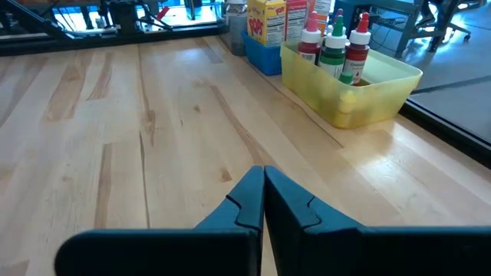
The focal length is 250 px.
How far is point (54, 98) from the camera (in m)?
0.40
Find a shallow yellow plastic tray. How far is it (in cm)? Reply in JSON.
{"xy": [351, 106], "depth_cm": 30.9}
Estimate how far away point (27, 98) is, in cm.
40.0
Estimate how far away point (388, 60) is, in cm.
36.5
